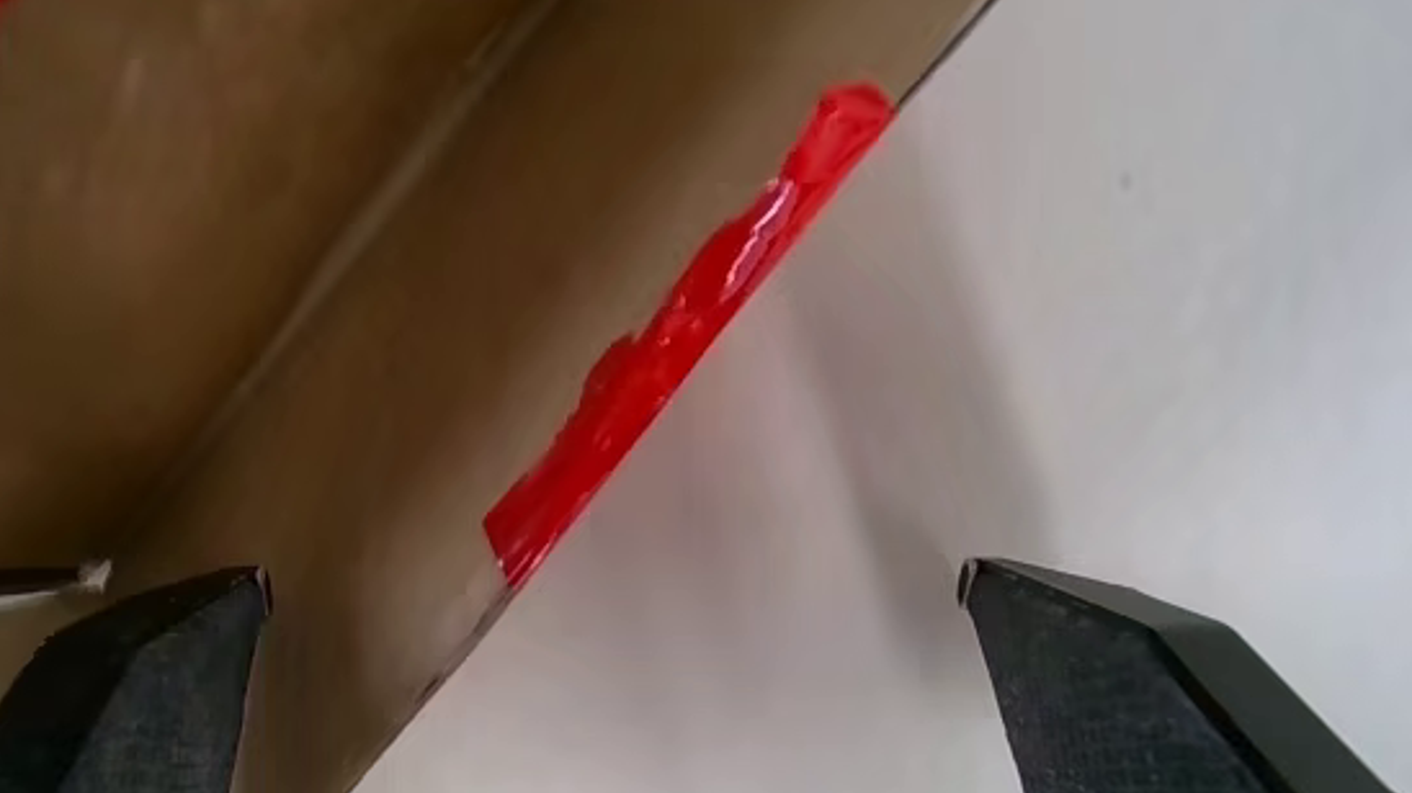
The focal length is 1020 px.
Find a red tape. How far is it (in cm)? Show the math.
Location: (645, 369)
Edges: (496, 554), (868, 86)
Size in the image = sqrt((868 - 496)**2 + (554 - 86)**2) = 598 px
Real size ~ 4.4 cm
Distance = focal length * real size / size in the image = 1020 * 4.4 / 598 = 7.5 cm
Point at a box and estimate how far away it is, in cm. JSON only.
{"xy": [289, 292], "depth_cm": 11.5}
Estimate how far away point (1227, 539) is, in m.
0.107
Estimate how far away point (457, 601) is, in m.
0.089
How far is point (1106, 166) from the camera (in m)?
0.106
